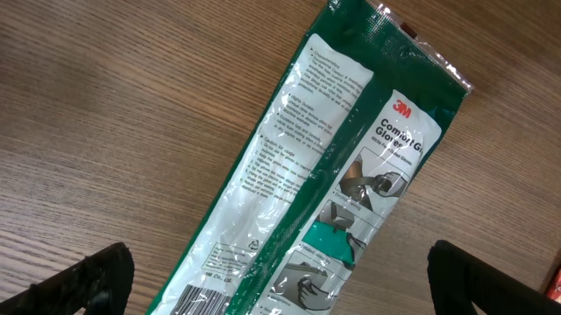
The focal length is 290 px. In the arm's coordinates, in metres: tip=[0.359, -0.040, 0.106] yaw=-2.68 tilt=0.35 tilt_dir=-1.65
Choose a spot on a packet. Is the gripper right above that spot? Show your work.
Packet: at (371, 92)
Spot straight below the gripper: (251, 183)
Error right in the picture ≈ 0.084 m
Error up in the picture ≈ 0.064 m
Picture right, in the arm's axes = (cos(yaw), sin(yaw)) = (cos(-2.68), sin(-2.68)) = (-0.895, -0.445)
Picture up, in the arm's axes = (-sin(yaw), cos(yaw)) = (0.445, -0.895)
Move = error right × picture right + error up × picture up = 0.084 × (-0.895, -0.445) + 0.064 × (0.445, -0.895) = (-0.047, -0.095) m
New position = tip + move = (0.359, -0.040) + (-0.047, -0.095) = (0.312, -0.135) m
Length of the move = √((-0.047)² + (-0.095)²) = 0.106 m
Lined up (within 0.02 m)? 0.106 ≥ 0.02, so no
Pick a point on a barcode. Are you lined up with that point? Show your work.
Barcode: at (202, 301)
Spot straight below the gripper: (251, 183)
Error right in the picture ≈ -0.036 m
Error up in the picture ≈ -0.087 m
Picture right, in the arm's axes = (cos(yaw), sin(yaw)) = (cos(-2.68), sin(-2.68)) = (-0.895, -0.445)
Picture up, in the arm's axes = (-sin(yaw), cos(yaw)) = (0.445, -0.895)
Move = error right × picture right + error up × picture up = -0.036 × (-0.895, -0.445) + (-0.087) × (0.445, -0.895) = (-0.006, 0.094) m
New position = tip + move = (0.359, -0.040) + (-0.006, 0.094) = (0.353, 0.054) m
Length of the move = √((-0.006)² + 0.094²) = 0.094 m
Lined up (within 0.02 m)? 0.094 ≥ 0.02, so no
